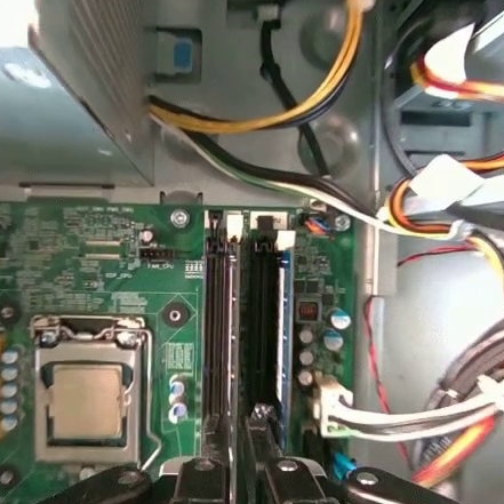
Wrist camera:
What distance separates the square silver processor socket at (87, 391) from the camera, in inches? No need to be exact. About 8 in.
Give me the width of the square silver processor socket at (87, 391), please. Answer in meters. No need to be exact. The square silver processor socket at (87, 391): about 0.03 m.
